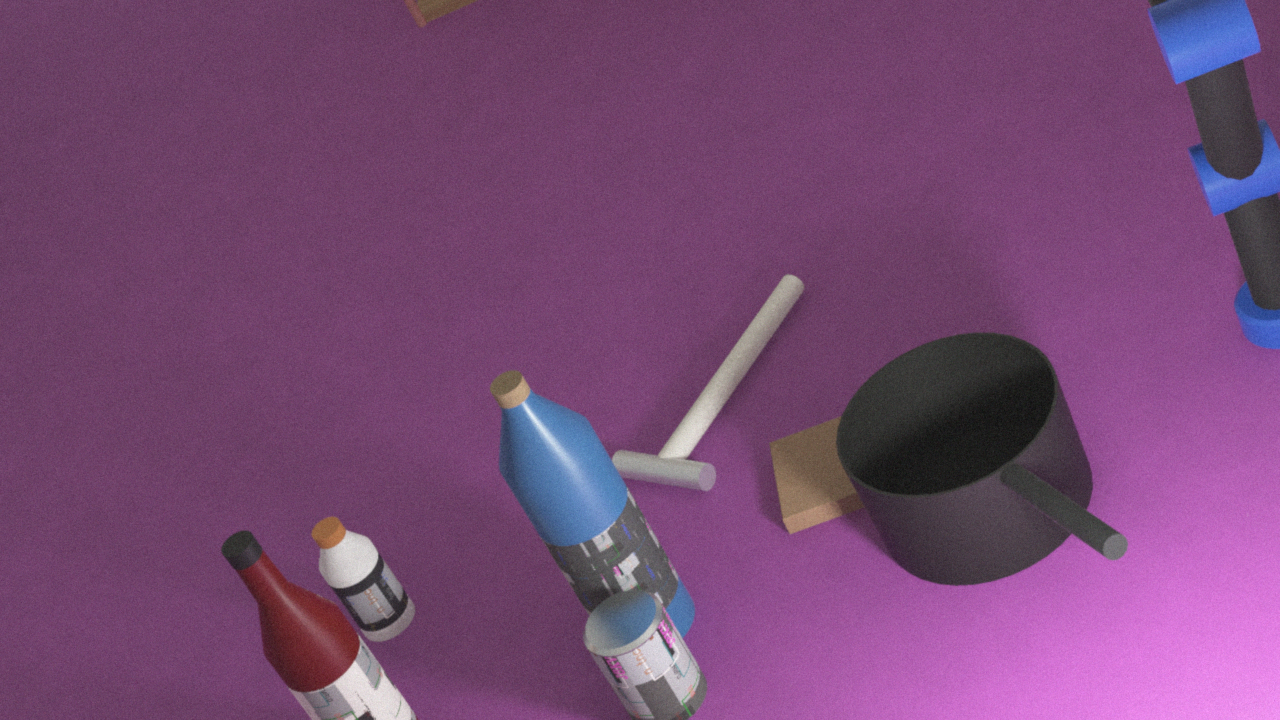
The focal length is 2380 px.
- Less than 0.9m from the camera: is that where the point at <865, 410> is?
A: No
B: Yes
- A
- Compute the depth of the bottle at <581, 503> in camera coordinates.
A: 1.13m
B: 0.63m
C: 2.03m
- C
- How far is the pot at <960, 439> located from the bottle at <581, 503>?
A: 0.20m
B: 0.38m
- B
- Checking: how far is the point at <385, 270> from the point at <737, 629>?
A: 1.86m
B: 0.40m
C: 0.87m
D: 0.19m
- C
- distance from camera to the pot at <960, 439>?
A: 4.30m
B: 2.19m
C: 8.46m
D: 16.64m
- B
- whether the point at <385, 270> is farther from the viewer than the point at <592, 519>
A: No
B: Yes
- B
